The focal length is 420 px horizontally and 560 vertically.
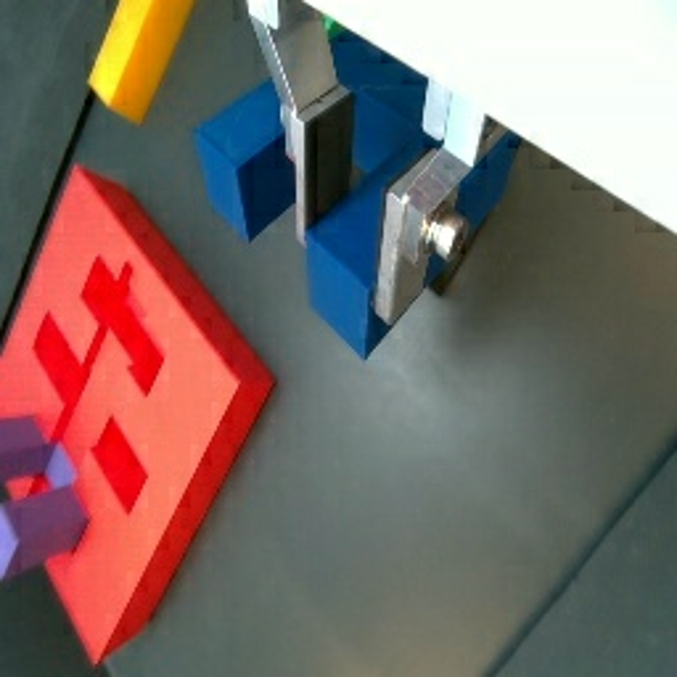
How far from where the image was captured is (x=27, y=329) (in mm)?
388

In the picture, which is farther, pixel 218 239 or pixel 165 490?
pixel 218 239

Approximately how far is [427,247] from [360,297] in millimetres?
35

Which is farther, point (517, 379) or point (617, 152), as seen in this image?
point (517, 379)

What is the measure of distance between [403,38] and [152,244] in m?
0.331

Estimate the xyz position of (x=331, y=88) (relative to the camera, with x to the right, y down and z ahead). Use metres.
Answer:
(0.000, -0.067, 0.145)

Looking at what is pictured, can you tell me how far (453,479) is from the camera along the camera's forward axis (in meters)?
0.284

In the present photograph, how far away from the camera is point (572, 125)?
0.206 feet

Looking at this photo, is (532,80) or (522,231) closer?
(532,80)

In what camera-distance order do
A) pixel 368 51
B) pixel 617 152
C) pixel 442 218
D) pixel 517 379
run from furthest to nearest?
pixel 517 379, pixel 368 51, pixel 442 218, pixel 617 152

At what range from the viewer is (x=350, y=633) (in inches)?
12.22

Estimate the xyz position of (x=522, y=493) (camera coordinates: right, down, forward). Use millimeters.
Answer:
(124, 74, 267)

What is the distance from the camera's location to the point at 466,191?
6.93 inches

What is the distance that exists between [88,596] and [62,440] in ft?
0.356

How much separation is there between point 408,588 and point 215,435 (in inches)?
6.38

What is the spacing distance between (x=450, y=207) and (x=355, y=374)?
0.657 feet

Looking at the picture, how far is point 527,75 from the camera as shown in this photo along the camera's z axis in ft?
0.210

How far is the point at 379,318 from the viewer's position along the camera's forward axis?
0.162m

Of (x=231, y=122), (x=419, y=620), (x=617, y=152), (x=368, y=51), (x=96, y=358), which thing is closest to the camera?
(x=617, y=152)

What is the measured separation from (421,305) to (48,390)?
336mm

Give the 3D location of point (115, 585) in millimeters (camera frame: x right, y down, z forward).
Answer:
(-177, 150, 336)

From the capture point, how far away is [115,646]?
0.355 metres

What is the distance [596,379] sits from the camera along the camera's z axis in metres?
0.252
